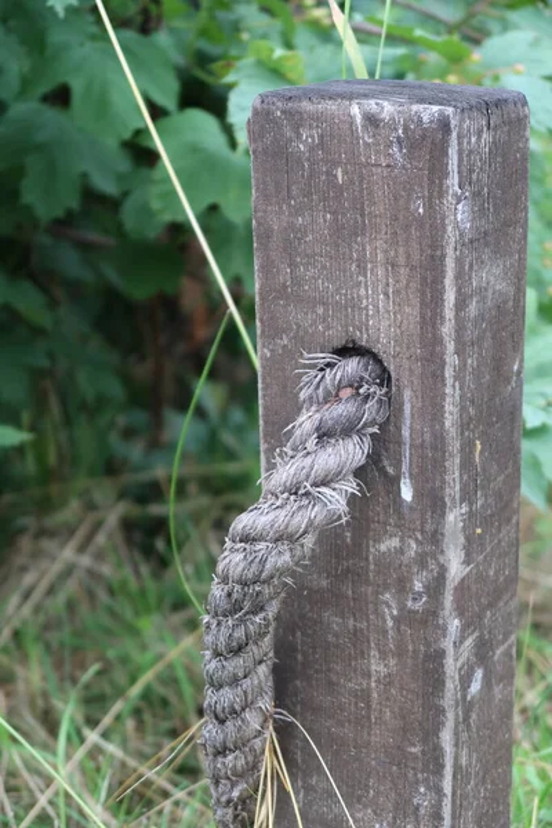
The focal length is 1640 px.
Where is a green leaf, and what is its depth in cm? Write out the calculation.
Pixel: (106, 77)
Edges: (35, 66), (178, 90)
Size in the image = √((178 − 35)² + (90 − 66)²) = 145 px
True size ≈ 9.8 cm
Distance = focal length × true size ÷ size in the image = 1640 × 9.8 ÷ 145 = 110.8 cm
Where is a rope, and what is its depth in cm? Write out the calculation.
Pixel: (272, 566)
Edges: (218, 827), (351, 347)
Size in the image = √((351 − 218)² + (827 − 347)²) = 498 px
True size ≈ 22.9 cm
Distance = focal length × true size ÷ size in the image = 1640 × 22.9 ÷ 498 = 75.4 cm
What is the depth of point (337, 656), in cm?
79.9
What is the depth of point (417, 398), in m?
0.745
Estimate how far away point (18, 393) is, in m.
1.373
